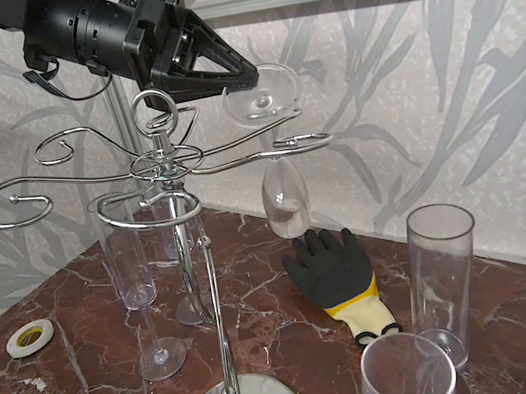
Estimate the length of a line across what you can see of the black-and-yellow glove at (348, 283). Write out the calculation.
Physical size: about 9.9 cm
Edges: (316, 305), (372, 268)
Apparent size = sqrt((372 - 316)^2 + (305 - 268)^2) = 67 px
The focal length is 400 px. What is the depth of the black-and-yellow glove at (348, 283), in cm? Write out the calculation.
Distance from the camera = focal length * physical size / apparent size = 400 * 9.9 / 67 = 59.1 cm
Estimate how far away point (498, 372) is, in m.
0.456
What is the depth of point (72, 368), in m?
0.606
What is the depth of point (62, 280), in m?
0.810
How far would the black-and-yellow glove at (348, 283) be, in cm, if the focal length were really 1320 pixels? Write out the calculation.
Distance from the camera = focal length * physical size / apparent size = 1320 * 9.9 / 67 = 195.0 cm
